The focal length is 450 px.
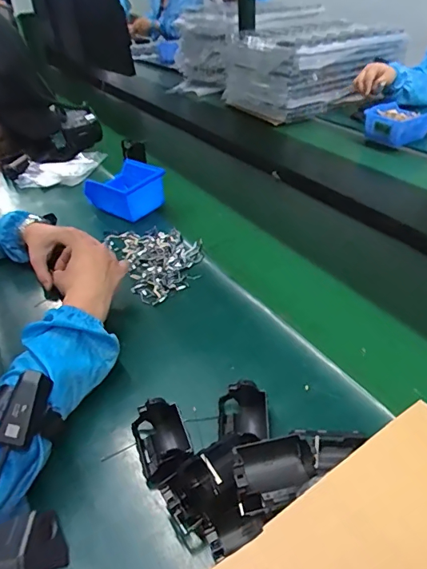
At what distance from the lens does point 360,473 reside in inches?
13.40

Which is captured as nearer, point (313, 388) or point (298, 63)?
point (313, 388)

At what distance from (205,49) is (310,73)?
61.0 cm

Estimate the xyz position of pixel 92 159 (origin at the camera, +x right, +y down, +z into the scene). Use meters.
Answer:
(-0.295, -0.304, 1.099)

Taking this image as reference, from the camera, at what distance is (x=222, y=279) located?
0.70m

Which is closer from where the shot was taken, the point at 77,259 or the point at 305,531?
the point at 305,531

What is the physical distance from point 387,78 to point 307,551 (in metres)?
1.33

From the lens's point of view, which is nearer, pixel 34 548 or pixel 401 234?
pixel 34 548

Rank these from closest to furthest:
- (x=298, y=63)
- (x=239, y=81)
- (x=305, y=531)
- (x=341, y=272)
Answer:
1. (x=305, y=531)
2. (x=341, y=272)
3. (x=298, y=63)
4. (x=239, y=81)

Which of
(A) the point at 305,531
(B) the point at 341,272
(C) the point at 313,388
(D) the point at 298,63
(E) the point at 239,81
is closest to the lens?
(A) the point at 305,531

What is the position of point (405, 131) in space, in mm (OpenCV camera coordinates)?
(474, -379, 1118)

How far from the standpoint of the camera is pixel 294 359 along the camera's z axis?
56.5cm

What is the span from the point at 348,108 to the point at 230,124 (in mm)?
386

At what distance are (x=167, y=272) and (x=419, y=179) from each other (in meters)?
0.74

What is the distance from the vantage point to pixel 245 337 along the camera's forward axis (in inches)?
23.92

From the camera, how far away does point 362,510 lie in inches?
12.80

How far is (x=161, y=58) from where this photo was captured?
6.958 ft

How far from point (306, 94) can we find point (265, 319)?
964mm

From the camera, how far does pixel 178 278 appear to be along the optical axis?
28.30 inches

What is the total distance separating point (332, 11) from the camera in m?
1.85

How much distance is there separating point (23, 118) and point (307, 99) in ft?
3.27

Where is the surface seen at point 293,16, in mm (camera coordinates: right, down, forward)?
(311, -1038, 1750)

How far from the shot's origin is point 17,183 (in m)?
1.03
